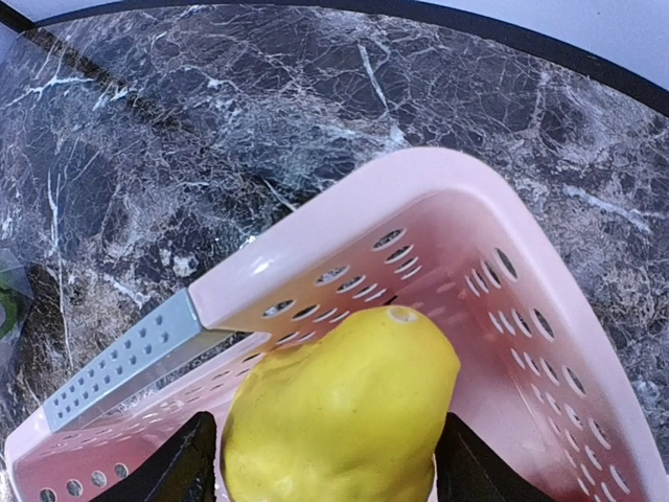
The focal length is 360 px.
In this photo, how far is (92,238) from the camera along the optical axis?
0.205 metres

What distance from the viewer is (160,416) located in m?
0.137

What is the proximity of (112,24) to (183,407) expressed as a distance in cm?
34.4

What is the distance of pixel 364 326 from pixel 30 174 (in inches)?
13.83

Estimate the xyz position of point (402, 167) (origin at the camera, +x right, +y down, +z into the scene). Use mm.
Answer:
(14, -15, 63)

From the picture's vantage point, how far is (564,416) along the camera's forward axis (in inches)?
3.11

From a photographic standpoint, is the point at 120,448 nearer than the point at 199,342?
No

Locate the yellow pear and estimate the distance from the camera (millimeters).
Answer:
(340, 413), 70 millimeters

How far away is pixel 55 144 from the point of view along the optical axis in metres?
0.247

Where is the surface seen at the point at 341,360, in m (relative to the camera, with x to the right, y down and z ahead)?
(0.004, 0.023, 0.075)

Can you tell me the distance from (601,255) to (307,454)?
13.4 cm

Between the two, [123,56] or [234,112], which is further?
[123,56]

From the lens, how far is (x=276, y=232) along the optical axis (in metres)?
0.068

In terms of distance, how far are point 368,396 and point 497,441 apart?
0.085m

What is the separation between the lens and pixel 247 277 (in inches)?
2.72

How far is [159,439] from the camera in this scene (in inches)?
6.50

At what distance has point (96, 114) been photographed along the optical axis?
0.230 meters

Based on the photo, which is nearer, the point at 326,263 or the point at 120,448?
the point at 326,263
